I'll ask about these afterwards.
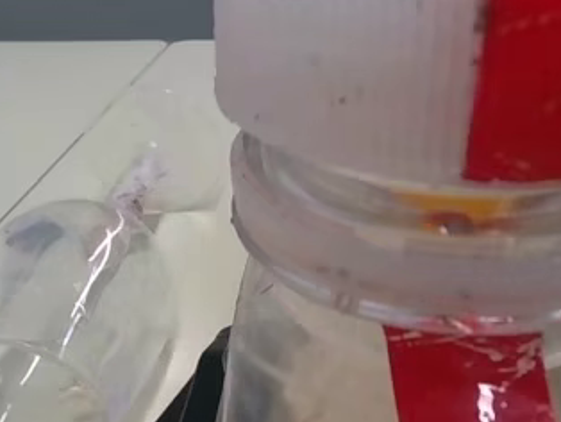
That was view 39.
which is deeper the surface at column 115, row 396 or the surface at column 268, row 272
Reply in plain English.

Given the surface at column 115, row 396 and the surface at column 268, row 272, the farther one from the lens is the surface at column 115, row 396.

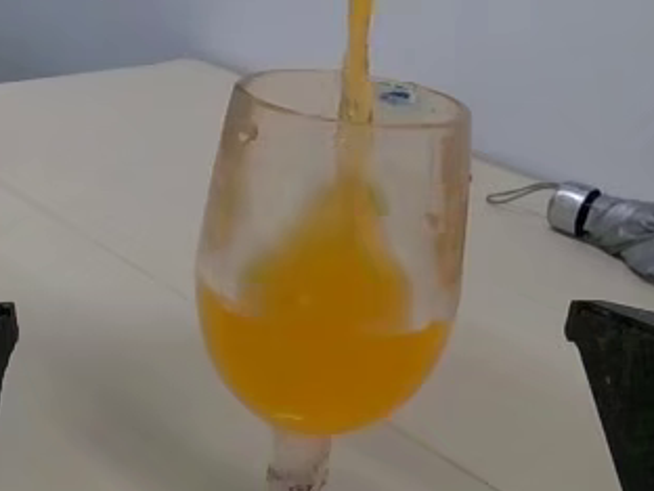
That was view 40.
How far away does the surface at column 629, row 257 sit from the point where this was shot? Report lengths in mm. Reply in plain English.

Seen from the camera, the surface at column 629, row 257 lies at a depth of 589 mm.

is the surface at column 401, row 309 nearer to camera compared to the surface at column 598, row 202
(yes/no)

yes

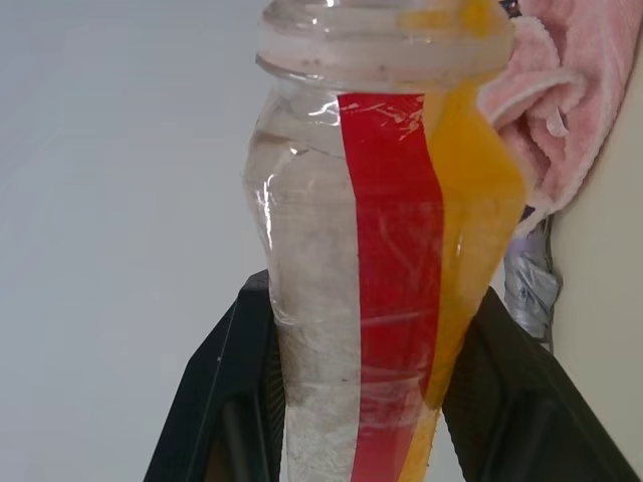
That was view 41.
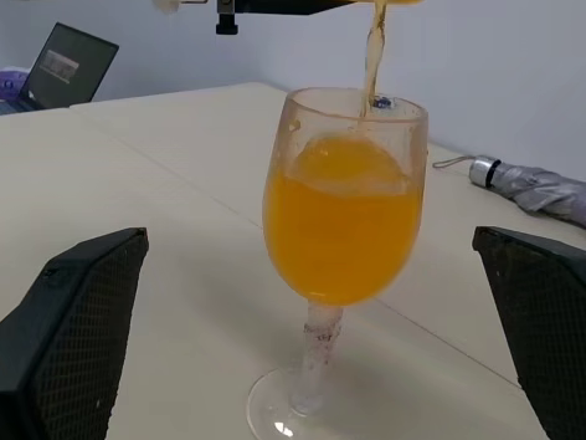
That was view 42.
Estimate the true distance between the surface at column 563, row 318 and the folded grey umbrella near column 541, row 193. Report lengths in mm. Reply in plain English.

The surface at column 563, row 318 and the folded grey umbrella near column 541, row 193 are 527 mm apart.

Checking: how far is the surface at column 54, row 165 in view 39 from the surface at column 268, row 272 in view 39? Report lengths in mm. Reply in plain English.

The distance from the surface at column 54, row 165 in view 39 to the surface at column 268, row 272 in view 39 is 398 mm.

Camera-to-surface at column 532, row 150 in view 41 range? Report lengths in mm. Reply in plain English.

The depth of the surface at column 532, row 150 in view 41 is 425 mm.

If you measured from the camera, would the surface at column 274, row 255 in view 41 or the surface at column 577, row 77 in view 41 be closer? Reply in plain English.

Of the surface at column 274, row 255 in view 41 and the surface at column 577, row 77 in view 41, the one in front from the camera's view is the surface at column 274, row 255 in view 41.

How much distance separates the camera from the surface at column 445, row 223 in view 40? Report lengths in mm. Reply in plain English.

The distance from the camera to the surface at column 445, row 223 in view 40 is 217 mm.

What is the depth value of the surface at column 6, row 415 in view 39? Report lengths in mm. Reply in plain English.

From the lens, the surface at column 6, row 415 in view 39 is about 263 mm away.

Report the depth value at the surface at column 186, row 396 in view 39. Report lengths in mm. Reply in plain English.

The surface at column 186, row 396 in view 39 sits 74 mm from the camera.

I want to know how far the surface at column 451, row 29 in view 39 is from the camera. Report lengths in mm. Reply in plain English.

From the lens, the surface at column 451, row 29 in view 39 is about 61 mm away.

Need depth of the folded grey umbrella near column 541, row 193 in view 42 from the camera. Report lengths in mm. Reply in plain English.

Measured from the camera, the folded grey umbrella near column 541, row 193 in view 42 is 549 mm away.

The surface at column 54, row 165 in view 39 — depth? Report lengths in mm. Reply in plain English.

The distance between the lens and the surface at column 54, row 165 in view 39 is 441 mm.

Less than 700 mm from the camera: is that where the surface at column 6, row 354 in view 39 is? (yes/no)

yes

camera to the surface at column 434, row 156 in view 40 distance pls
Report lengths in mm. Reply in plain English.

The distance between the lens and the surface at column 434, row 156 in view 40 is 204 mm.

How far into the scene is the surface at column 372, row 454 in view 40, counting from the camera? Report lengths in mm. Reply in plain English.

The surface at column 372, row 454 in view 40 sits 359 mm from the camera.

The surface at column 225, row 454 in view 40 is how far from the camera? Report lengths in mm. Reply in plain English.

From the lens, the surface at column 225, row 454 in view 40 is about 341 mm away.

